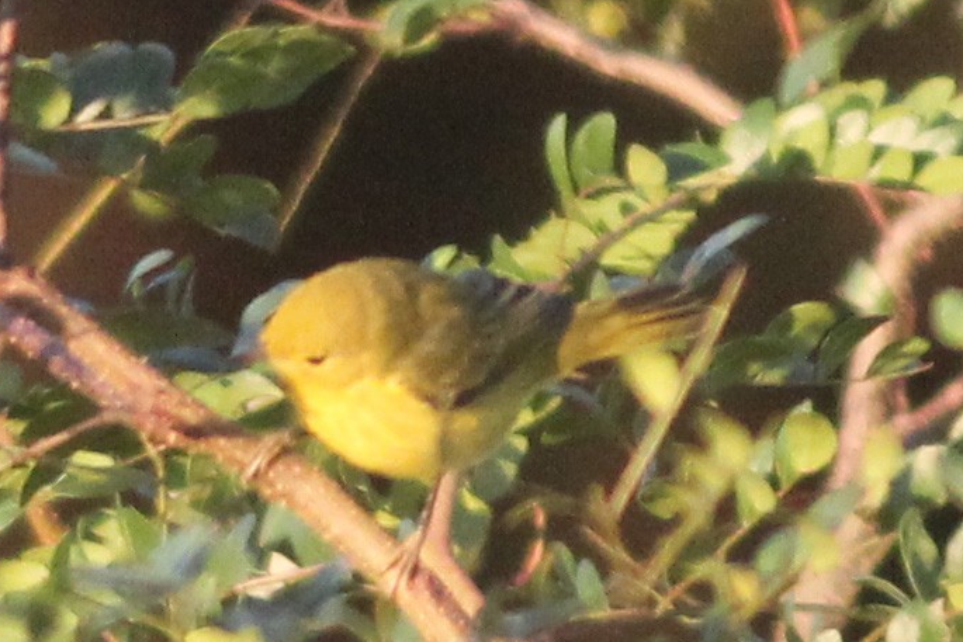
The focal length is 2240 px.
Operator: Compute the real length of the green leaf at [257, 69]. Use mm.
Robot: 42 mm.
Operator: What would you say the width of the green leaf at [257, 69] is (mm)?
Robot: 20 mm.
